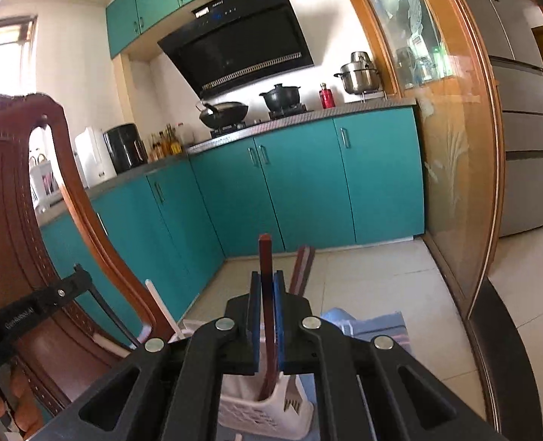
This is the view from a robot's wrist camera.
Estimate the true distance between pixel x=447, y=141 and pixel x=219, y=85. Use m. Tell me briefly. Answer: Somewhere around 1.51m.
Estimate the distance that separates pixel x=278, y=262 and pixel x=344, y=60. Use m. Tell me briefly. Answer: Somewhere around 1.45m.
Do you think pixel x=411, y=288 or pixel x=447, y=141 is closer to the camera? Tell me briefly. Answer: Pixel x=447, y=141, I think.
